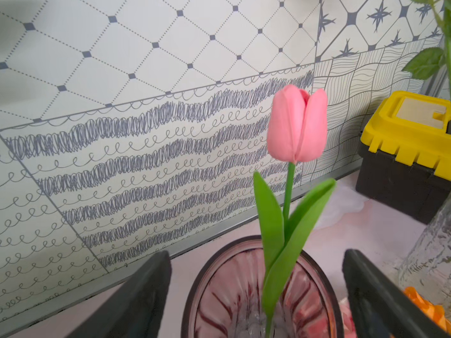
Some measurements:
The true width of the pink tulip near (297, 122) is 3.2 centimeters.
